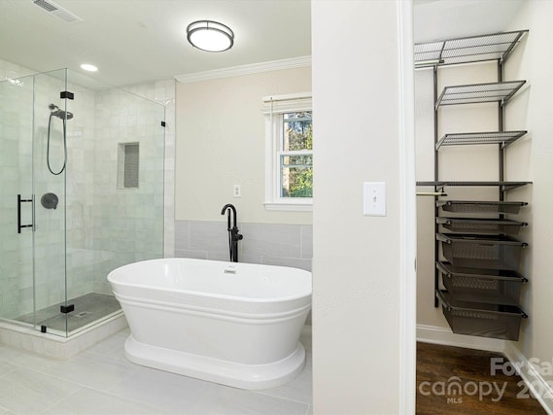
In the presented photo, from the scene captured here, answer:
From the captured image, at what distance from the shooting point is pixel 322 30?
1230 millimetres

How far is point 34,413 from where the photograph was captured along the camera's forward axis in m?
1.75

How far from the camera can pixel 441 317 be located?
5.16 ft

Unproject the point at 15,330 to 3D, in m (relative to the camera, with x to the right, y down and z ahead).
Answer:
(-2.12, 1.00, 2.53)

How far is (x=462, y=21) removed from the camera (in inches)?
58.3

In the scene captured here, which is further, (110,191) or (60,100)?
(110,191)

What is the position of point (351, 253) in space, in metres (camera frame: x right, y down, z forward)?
(0.29, 0.18, 1.21)

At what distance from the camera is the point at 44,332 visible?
2445 mm

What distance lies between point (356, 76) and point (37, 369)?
277 cm

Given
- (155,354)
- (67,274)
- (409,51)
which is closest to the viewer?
(409,51)

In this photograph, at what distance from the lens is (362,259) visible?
47.2 inches

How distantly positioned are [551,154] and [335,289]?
1.11 m

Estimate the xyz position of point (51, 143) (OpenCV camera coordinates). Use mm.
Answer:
(-1957, -558, 2710)

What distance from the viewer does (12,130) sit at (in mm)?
2723

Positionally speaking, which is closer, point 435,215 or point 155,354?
point 435,215

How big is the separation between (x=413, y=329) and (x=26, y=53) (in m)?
3.71

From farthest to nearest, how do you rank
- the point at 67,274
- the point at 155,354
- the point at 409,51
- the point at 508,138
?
1. the point at 67,274
2. the point at 155,354
3. the point at 508,138
4. the point at 409,51

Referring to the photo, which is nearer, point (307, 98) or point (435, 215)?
point (435, 215)

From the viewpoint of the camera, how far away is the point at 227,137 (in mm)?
3189

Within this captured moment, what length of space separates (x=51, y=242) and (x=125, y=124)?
1.29m

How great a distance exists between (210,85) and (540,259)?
3070 millimetres

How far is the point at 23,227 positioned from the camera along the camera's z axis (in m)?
2.71

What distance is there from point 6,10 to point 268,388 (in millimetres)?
3111
